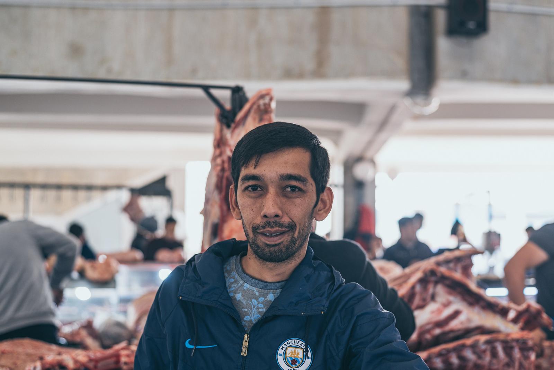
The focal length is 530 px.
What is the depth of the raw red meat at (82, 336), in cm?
337.1
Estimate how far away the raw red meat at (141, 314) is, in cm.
308.2
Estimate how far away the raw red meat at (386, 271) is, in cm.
340.4
